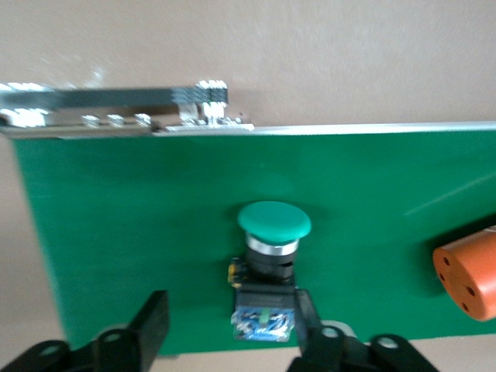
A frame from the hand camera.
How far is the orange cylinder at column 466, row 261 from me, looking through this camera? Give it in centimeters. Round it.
That's 17 centimeters.
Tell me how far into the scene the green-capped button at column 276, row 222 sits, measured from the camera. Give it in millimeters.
I'd say 165 millimeters.
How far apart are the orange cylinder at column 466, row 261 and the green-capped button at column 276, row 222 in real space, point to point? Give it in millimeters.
111 millimeters or so.
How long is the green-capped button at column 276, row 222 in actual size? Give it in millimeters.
About 40 millimeters, I think.
